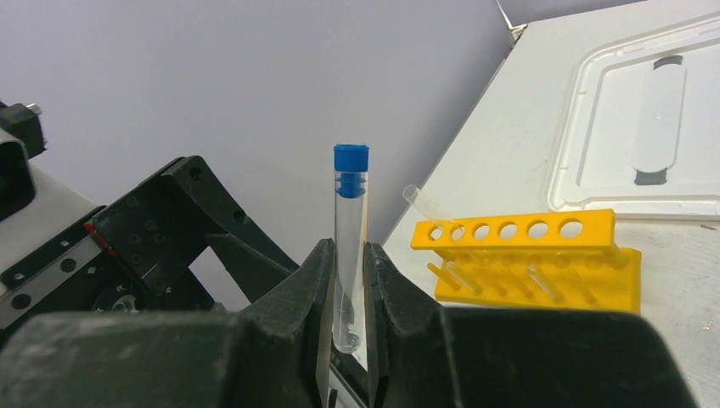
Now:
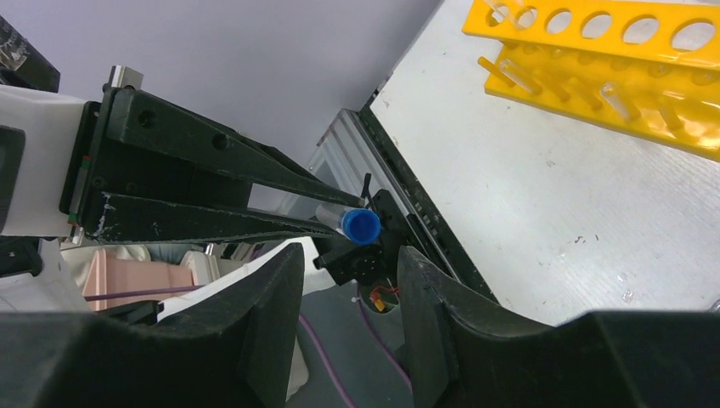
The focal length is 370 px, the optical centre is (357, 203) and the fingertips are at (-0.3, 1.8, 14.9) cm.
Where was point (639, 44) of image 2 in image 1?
[541, 238]
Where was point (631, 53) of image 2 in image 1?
[538, 244]
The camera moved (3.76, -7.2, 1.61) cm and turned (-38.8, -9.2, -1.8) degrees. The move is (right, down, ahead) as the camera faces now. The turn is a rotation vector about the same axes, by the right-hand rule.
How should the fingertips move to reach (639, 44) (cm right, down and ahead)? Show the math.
Same point in image 1: (541, 238)
Lens distortion: small
With the camera's turn undone = (541, 238) rotated by (38.8, 9.2, 1.8) degrees = (675, -45)
Parallax in y = -45 - 44 = -89 px
Pixels from centre = -45 - 203 = -248 px
Depth = (focal length × move down - pixels from centre × move ahead) / parallax = (370 × (-7.2) - (-248) × 1.61) / (-89) = (-2664 - (-399.28)) / (-89) = -2264.72 / (-89) = 25.4 cm
Right of the camera ≈ 19.7 cm
Down from the camera ≈ -11.1 cm
From the fingertips = (right, down, depth) - fingertips = (19.7, -11.1, 25.4) - (-0.3, 1.8, 14.9) = (20.0, -12.9, 10.5) cm
Would closing now pinch that exact spot? no
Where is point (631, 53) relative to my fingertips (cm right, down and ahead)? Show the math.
Same point in image 1: (538, 244)
Lens distortion: small
With the camera's turn undone = (538, 244) rotated by (38.8, 9.2, 1.8) degrees = (666, -35)
Parallax in y = -35 - 53 = -88 px
Pixels from centre = -35 - 203 = -238 px
Depth = (focal length × move down - pixels from centre × move ahead) / parallax = (370 × (-7.2) - (-238) × 1.61) / (-88) = (-2664 - (-383.18)) / (-88) = -2280.82 / (-88) = 25.9 cm
Right of the camera ≈ 19.5 cm
Down from the camera ≈ -10.6 cm
From the fingertips = (right, down, depth) - fingertips = (19.5, -10.6, 25.9) - (-0.3, 1.8, 14.9) = (19.8, -12.4, 11.0) cm
Would closing now pinch that exact spot? no
